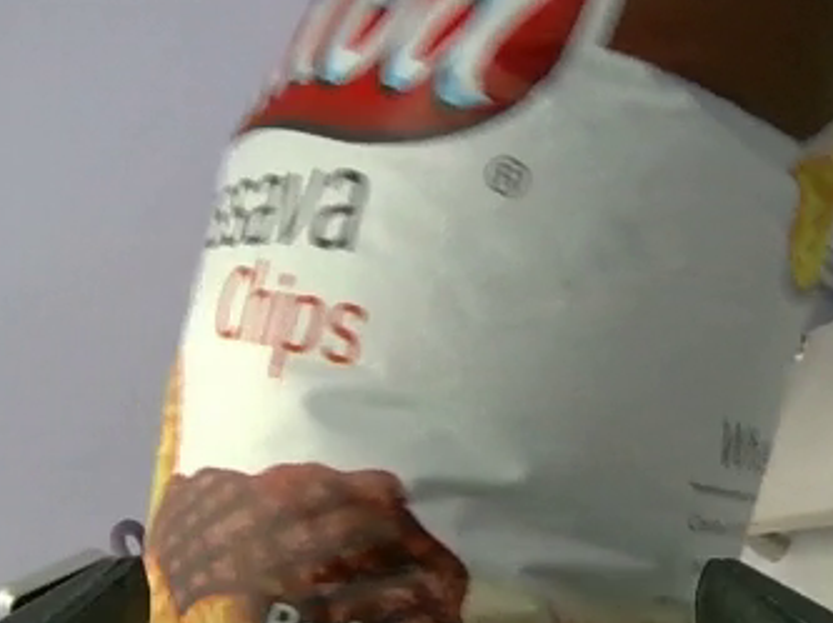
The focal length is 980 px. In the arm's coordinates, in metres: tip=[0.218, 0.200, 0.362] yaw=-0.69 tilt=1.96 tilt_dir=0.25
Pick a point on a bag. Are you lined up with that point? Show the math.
Bag: at (469, 599)
Spot straight below the gripper: (418, 583)
Gap right in the image ≈ 0.004 m
Gap up in the image ≈ -0.010 m
Image right, in the arm's axes = (cos(yaw), sin(yaw)) = (cos(-0.69), sin(-0.69)) = (0.771, -0.637)
Image up, in the arm's axes = (-sin(yaw), cos(yaw)) = (0.637, 0.771)
Move = gap right × image right + gap up × image up = 0.004 × (0.771, -0.637) + (-0.010) × (0.637, 0.771) = (-0.003, -0.010) m
Target = tip + move = (0.218, 0.200) + (-0.003, -0.010) = (0.215, 0.190) m
Length of the move = √((-0.003)² + (-0.010)²) = 0.010 m
Lined up (within 0.02 m)? 0.010 < 0.02, so yes
